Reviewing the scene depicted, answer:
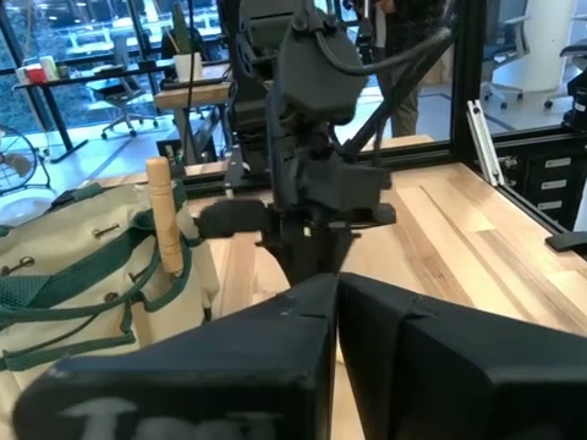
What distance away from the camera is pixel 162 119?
406.6 cm

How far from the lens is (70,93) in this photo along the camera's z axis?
4.049 meters

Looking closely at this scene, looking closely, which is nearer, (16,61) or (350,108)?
(350,108)

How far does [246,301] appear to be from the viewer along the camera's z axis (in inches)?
17.12

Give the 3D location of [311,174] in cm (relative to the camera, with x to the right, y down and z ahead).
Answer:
(1.4, -3.6, 31.5)

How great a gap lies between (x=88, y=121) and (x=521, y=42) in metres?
4.233

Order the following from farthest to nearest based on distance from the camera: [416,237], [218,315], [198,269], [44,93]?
[44,93], [416,237], [218,315], [198,269]

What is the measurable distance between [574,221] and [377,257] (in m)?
0.510

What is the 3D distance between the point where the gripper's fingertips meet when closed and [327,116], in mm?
223

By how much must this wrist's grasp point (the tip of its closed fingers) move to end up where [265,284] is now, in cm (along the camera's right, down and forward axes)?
(-4.4, 5.4, 34.9)

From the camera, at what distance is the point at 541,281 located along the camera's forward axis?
0.397 m

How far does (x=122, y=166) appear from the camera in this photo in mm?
3550

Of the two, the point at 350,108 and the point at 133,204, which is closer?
the point at 350,108

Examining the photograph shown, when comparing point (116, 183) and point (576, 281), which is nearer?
point (576, 281)

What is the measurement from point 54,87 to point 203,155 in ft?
8.856

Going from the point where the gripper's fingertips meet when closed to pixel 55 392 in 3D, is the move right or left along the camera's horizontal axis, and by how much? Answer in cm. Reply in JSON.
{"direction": "left", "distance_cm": 3.3}

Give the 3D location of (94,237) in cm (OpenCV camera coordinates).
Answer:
(-18.3, 1.6, 36.7)

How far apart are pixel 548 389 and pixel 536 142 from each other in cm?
77.5

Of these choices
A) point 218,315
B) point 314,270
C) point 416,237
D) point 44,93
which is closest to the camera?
point 314,270

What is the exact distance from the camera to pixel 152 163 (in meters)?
0.294

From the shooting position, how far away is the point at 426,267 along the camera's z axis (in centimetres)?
44.6

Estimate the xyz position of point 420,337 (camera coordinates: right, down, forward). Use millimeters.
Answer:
(18, 17, 57)

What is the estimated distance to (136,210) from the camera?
39.5 cm

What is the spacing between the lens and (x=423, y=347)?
5.6cm

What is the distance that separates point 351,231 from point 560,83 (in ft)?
13.565

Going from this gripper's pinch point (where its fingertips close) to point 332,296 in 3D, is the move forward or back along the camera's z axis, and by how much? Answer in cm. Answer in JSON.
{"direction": "back", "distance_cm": 2.5}

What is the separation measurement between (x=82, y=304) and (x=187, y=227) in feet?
0.397
